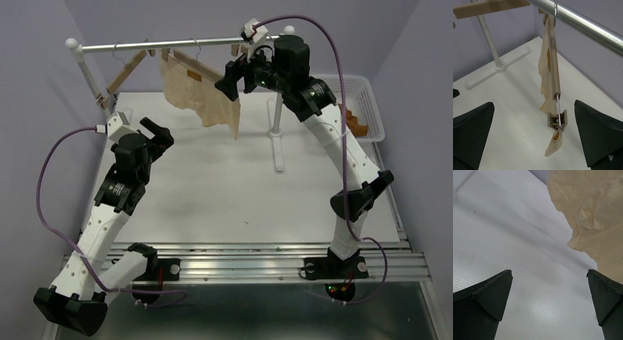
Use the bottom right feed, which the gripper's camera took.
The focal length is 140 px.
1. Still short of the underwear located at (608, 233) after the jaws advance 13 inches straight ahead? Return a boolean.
False
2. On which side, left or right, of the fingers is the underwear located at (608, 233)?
Right.
